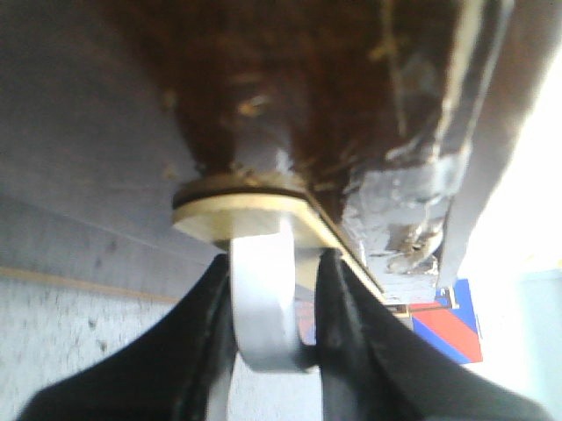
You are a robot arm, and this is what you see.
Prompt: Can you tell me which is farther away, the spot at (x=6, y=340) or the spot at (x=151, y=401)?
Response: The spot at (x=6, y=340)

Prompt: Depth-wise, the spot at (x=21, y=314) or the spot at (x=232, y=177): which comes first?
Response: The spot at (x=232, y=177)

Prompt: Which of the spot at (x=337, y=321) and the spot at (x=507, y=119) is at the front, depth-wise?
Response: The spot at (x=507, y=119)

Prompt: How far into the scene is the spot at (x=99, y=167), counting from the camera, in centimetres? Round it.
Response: 8 cm

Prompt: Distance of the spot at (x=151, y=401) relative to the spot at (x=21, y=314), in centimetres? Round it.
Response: 18 cm

